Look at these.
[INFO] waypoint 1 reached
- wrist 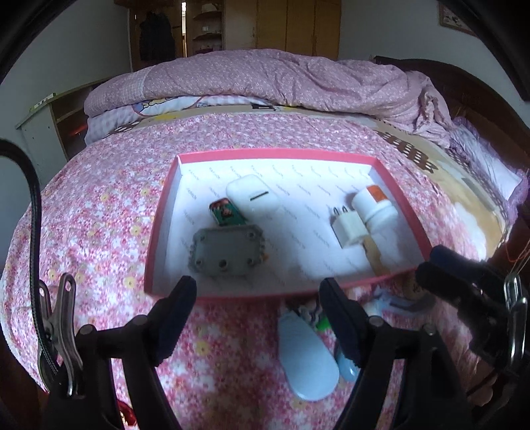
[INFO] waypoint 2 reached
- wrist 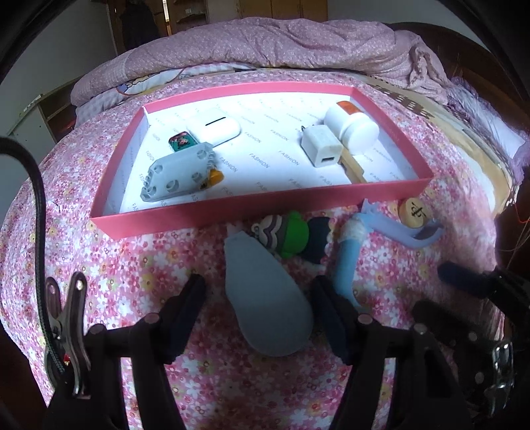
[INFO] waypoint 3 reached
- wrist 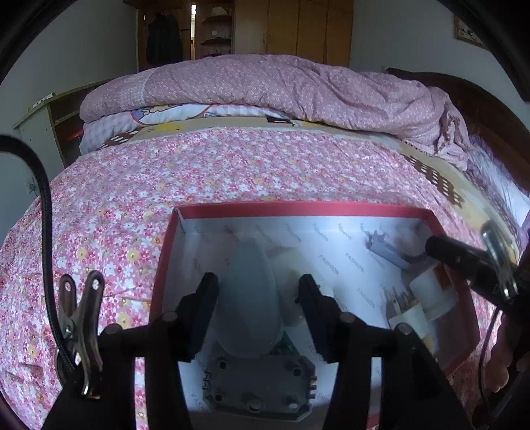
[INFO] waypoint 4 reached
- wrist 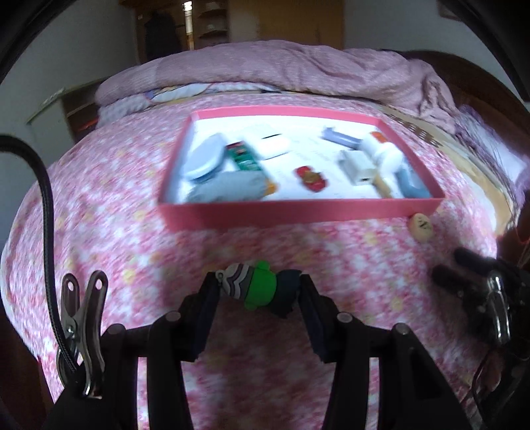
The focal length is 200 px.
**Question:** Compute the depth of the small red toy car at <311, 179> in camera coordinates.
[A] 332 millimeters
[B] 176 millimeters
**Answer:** B

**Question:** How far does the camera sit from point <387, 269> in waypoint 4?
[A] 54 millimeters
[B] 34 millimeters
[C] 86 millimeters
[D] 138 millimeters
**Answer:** D

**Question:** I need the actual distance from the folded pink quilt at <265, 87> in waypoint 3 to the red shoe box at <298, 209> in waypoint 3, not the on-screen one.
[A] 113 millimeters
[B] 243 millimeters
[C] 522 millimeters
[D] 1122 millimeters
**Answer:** C

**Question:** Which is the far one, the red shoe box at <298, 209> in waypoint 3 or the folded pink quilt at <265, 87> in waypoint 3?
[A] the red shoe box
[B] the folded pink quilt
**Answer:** B

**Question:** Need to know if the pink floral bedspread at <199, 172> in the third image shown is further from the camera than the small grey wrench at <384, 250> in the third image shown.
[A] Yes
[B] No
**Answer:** A

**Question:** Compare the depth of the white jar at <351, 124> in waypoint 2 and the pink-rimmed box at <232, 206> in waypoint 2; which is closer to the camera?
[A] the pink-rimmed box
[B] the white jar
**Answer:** A

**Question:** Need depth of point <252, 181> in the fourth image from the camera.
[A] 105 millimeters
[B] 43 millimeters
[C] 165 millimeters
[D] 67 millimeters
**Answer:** C

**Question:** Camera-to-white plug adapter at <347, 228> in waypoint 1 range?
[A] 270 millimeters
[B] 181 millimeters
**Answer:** B

